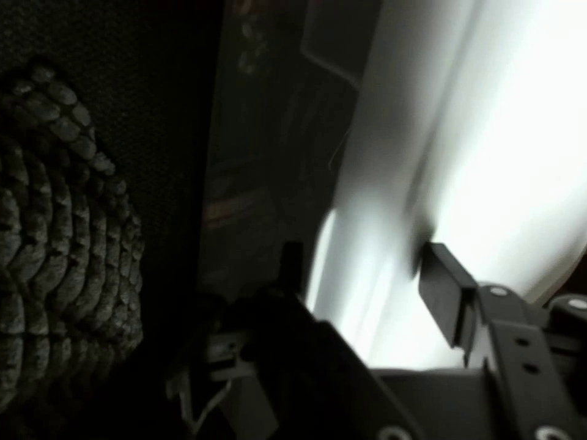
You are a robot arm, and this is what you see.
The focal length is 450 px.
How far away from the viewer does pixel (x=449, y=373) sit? roughly 3.8 inches
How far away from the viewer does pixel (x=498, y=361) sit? roughly 3.6 inches
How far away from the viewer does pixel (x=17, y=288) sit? roughly 5.6 inches
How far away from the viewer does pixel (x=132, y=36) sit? roughly 8.2 inches
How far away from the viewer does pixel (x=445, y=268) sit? roughly 5.7 inches
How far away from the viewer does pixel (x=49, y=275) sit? roughly 6.1 inches
